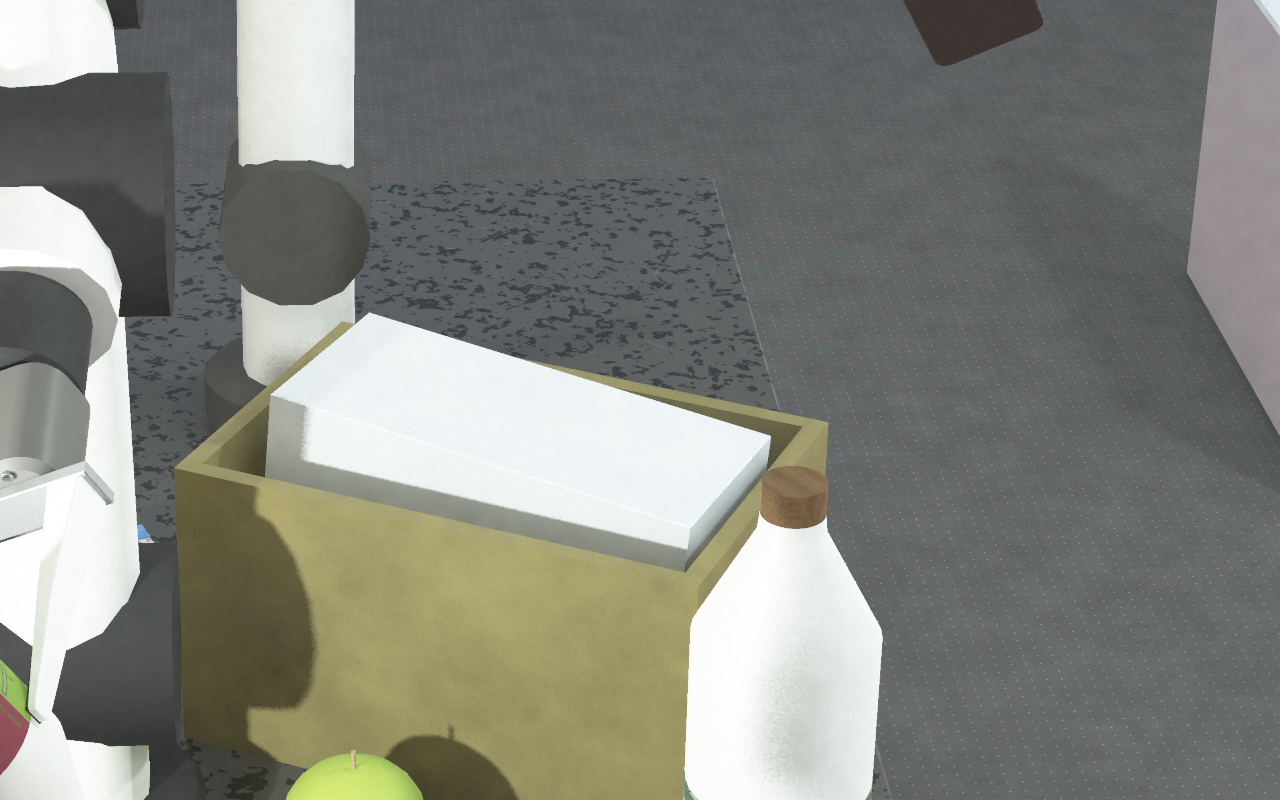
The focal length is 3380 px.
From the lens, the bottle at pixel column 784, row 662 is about 1.5 metres away.
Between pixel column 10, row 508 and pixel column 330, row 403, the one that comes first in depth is pixel column 10, row 508.
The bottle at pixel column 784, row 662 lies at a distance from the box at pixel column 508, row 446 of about 0.3 metres.
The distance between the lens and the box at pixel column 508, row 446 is 1.8 metres.
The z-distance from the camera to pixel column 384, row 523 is 1.8 metres.
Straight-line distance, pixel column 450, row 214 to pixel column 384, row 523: 0.8 metres.
